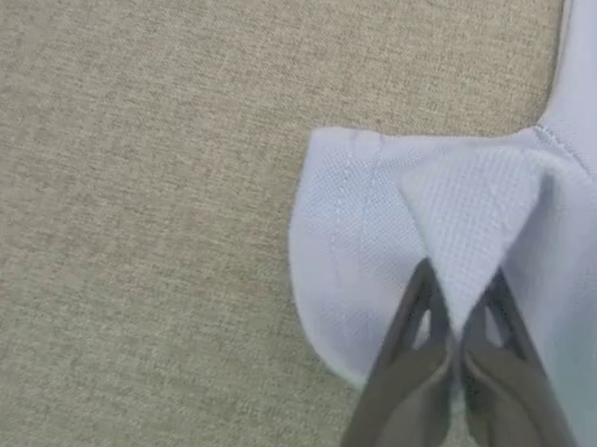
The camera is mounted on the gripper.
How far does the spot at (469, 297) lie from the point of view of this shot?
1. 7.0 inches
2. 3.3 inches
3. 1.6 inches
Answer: 2. 3.3 inches
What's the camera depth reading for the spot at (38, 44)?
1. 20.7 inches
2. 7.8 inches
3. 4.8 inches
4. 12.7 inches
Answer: 2. 7.8 inches
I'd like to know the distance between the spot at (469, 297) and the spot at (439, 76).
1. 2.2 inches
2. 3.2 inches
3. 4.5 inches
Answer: 3. 4.5 inches
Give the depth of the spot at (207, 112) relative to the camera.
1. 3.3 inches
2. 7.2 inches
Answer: 2. 7.2 inches
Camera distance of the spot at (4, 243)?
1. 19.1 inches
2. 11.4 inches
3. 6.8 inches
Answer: 3. 6.8 inches
